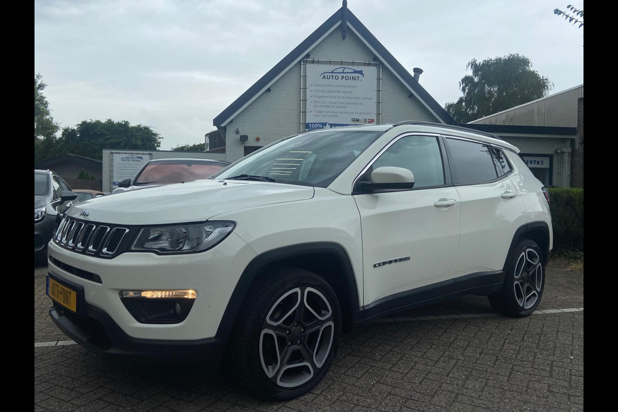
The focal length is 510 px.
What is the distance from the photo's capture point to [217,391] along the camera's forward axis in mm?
3092

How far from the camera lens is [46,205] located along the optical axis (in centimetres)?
745

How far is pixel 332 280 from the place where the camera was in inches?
131

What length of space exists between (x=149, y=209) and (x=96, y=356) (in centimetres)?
153

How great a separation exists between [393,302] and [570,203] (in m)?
6.84

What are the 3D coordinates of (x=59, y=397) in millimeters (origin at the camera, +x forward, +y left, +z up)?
(3006, 1485, -1139)

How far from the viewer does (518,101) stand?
42.6 metres

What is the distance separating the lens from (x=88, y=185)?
32812mm

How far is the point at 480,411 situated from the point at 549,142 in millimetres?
18096

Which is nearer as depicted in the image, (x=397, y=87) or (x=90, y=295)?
(x=90, y=295)

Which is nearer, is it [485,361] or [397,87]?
[485,361]

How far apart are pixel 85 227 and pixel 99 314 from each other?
54cm

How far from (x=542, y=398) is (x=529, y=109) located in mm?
23494

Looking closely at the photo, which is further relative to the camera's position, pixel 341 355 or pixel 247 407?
pixel 341 355

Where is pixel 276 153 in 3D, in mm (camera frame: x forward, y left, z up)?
(4242, 275, 439)

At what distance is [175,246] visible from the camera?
8.61ft

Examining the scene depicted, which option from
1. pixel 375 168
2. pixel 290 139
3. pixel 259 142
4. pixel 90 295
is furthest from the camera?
pixel 259 142

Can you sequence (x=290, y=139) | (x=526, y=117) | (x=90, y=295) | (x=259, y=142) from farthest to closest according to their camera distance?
(x=526, y=117), (x=259, y=142), (x=290, y=139), (x=90, y=295)

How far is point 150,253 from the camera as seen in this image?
2.60m

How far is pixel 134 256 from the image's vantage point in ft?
8.53

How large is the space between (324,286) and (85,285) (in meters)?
1.36

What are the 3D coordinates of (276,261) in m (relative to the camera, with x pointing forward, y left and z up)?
(2.96, 0.19, -0.32)

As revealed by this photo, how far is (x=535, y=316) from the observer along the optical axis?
5.06 meters
